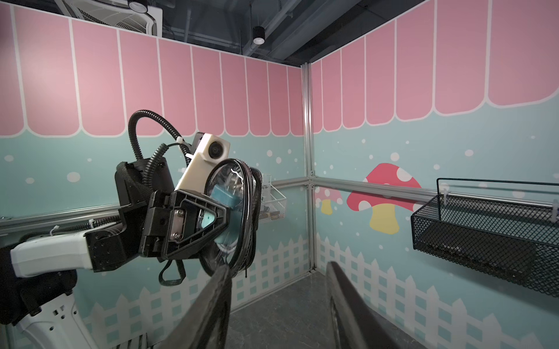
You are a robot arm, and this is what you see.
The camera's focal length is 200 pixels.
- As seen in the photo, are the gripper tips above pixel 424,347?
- yes
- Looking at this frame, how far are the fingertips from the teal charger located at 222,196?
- 10.9 cm
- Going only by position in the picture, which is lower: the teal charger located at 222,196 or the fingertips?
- the fingertips
